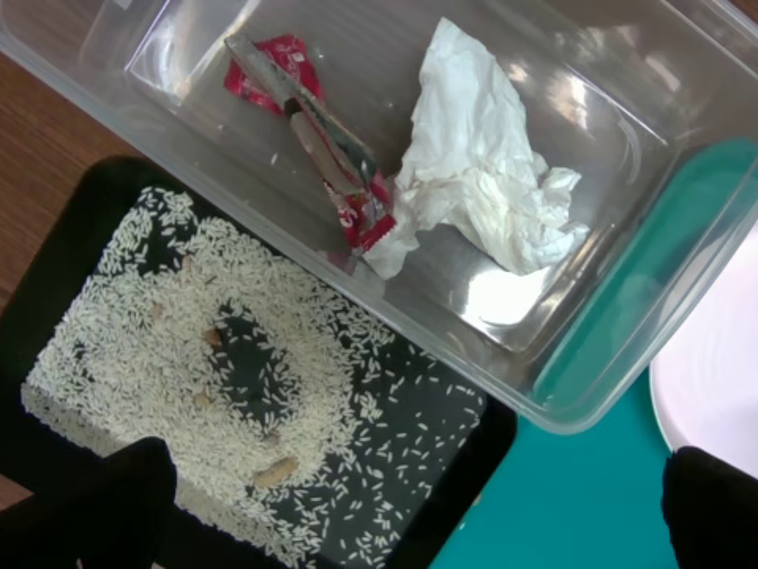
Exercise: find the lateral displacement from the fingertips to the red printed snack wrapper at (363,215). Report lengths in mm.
Close to 31 millimetres to the left.
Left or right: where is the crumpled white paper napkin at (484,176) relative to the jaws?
Easy: right.
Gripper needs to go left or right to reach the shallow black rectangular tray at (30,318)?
Left, that's it.
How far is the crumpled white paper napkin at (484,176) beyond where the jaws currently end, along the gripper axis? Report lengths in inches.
7.5 inches more.
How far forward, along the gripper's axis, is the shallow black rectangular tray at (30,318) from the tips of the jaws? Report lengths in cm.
I'd say 18.7 centimetres.
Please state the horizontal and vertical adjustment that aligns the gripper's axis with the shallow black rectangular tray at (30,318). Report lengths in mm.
It's 229 millimetres to the left and 76 millimetres down in the gripper's frame.
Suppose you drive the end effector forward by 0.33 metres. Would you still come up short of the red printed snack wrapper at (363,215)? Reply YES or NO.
NO
